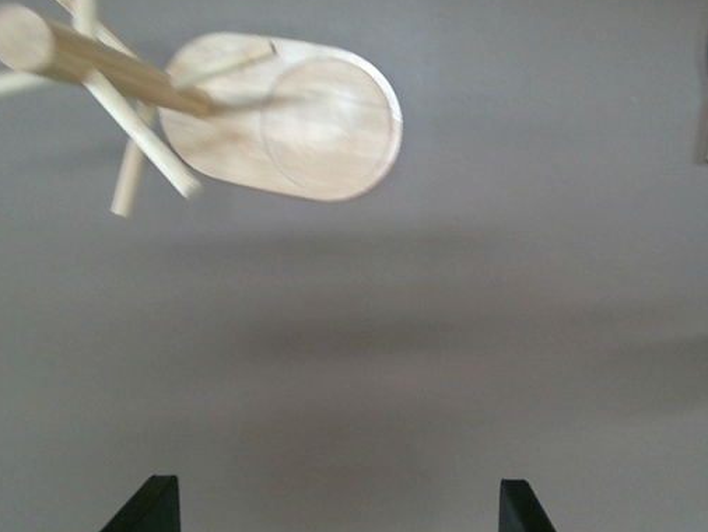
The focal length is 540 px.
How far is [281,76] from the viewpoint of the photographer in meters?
0.49

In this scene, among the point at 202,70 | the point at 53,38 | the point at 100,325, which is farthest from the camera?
the point at 100,325

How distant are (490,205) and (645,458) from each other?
351mm

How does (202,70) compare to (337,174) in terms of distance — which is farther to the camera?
(337,174)

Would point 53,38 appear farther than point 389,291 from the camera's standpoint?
No

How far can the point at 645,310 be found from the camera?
1.838 feet

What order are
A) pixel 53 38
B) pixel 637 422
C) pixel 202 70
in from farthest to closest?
pixel 637 422 → pixel 202 70 → pixel 53 38

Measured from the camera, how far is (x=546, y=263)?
0.55 metres

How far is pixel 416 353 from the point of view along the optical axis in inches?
22.12

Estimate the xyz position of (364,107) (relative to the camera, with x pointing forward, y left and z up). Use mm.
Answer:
(501, -10, 145)

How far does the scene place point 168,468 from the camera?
0.58 metres

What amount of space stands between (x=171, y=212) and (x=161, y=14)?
17.4cm

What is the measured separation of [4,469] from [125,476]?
0.12 m

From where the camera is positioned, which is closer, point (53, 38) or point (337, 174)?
point (53, 38)

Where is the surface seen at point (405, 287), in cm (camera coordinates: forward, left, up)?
(54.7, -5.2, -2.2)

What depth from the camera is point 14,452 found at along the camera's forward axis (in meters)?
0.57

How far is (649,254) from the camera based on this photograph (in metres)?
0.55

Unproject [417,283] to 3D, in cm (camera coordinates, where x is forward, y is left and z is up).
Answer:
(54.6, -6.5, -1.8)

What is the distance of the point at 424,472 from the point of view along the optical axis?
592mm

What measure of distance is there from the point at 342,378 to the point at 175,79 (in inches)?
12.93

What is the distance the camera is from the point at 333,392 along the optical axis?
0.57 metres

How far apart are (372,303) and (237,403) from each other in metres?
0.18

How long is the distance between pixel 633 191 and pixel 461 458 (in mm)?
336
